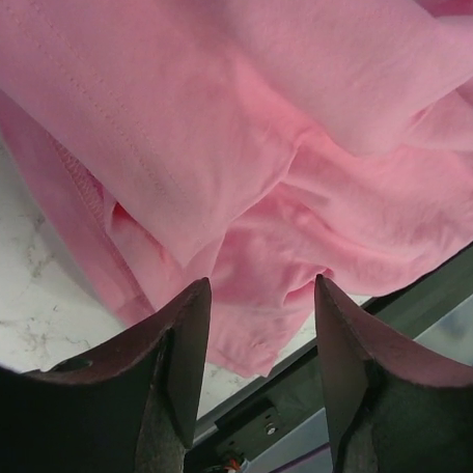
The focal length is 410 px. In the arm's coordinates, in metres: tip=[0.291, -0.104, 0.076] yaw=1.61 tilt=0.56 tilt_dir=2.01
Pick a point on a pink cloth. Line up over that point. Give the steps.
Pink cloth: at (263, 137)
Where the gripper would land: (212, 226)
Gap right in the image ≈ 0.034 m
Gap up in the image ≈ 0.029 m
Image right, in the arm's axes = (cos(yaw), sin(yaw)) = (cos(1.61), sin(1.61)) = (-0.039, 0.999)
Image up, in the arm's axes = (-sin(yaw), cos(yaw)) = (-0.999, -0.039)
Move = gap right · image right + gap up · image up = 0.034 · (-0.039, 0.999) + 0.029 · (-0.999, -0.039) = (-0.030, 0.033) m
Goal = tip + move = (0.291, -0.104) + (-0.030, 0.033) = (0.261, -0.071) m
Length of the move = √((-0.030)² + 0.033²) = 0.045 m
Lined up before moving (within 0.02 m)? 0.045 ≥ 0.02, so no
